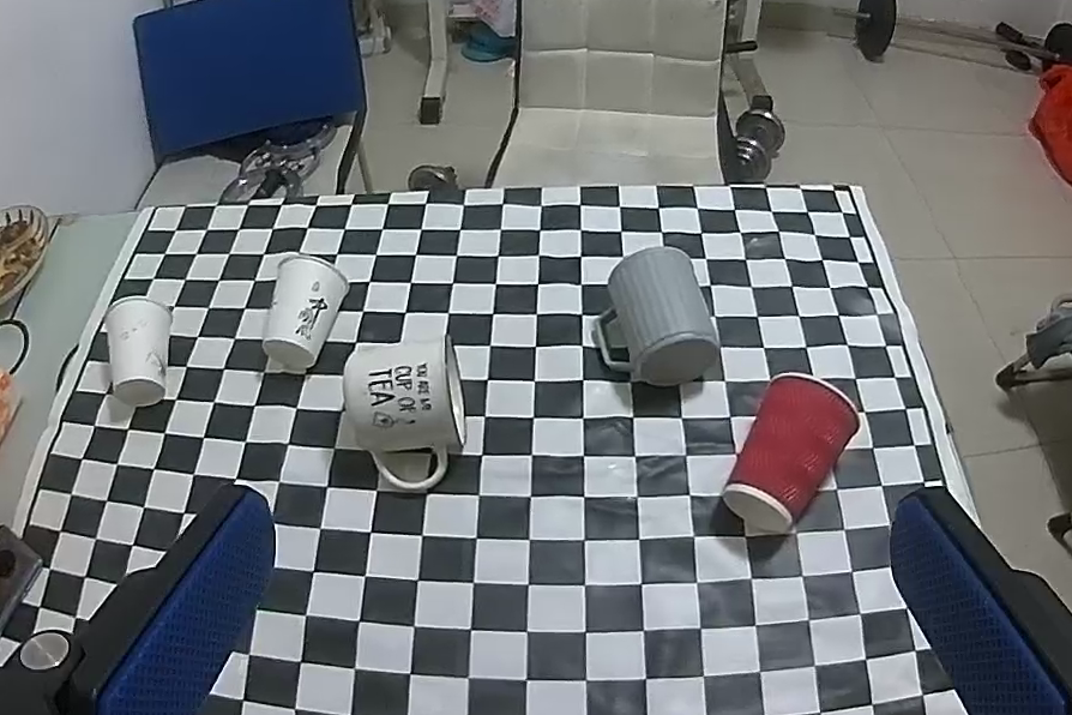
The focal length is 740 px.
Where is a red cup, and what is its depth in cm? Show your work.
Location: (789, 450)
Edge pixels: (743, 526), (827, 383)
Size in the image = sqrt((827 - 743)**2 + (526 - 383)**2) = 166 px
Actual size ~ 13.3 cm
Depth = focal length * actual size / size in the image = 740 * 13.3 / 166 = 59.3 cm
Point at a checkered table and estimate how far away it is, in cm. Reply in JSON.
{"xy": [541, 678], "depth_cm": 49.2}
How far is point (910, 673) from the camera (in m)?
0.486
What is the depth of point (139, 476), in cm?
58.0
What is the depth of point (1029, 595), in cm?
8.1
